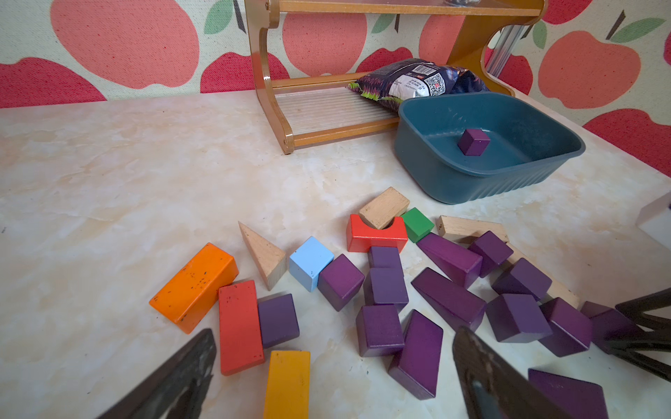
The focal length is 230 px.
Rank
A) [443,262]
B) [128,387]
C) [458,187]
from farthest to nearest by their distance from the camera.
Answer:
[458,187] > [443,262] > [128,387]

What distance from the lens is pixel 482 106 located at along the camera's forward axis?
15.34 inches

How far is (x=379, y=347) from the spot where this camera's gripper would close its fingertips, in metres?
0.097

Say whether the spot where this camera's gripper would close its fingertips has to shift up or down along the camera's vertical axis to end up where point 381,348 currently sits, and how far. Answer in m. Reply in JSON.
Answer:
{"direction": "down", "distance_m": 0.049}

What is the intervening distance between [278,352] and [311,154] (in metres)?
0.246

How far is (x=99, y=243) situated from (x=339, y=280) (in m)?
0.235

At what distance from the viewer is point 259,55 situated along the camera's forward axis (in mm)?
336

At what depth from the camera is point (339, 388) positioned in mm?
177

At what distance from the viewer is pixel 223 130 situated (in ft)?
1.196

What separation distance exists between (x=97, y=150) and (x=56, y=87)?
18.6 cm

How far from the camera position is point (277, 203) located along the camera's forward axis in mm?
285

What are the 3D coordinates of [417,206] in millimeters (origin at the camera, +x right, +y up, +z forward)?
(112, -2, 306)

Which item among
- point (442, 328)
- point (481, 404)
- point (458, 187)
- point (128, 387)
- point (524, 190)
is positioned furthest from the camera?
point (524, 190)

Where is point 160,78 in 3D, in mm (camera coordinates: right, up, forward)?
(-307, 212, 423)

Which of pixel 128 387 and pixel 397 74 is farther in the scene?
pixel 397 74

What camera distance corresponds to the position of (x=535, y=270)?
223 mm

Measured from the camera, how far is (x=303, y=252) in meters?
0.212

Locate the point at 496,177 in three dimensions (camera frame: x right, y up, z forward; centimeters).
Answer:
(18.9, 2.9, 26.8)

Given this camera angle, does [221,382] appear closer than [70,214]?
Yes

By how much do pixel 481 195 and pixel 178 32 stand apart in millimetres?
528

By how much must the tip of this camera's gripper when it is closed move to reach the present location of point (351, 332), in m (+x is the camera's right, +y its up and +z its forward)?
(0.017, -0.053, 0.107)

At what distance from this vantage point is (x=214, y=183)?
11.55 inches

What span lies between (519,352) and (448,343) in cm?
6.4

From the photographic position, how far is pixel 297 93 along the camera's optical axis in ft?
1.509

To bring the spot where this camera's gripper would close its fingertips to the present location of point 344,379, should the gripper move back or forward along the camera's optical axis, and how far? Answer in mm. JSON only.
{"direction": "forward", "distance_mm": 86}

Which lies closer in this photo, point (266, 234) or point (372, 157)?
point (266, 234)

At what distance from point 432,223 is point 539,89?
61.5 cm
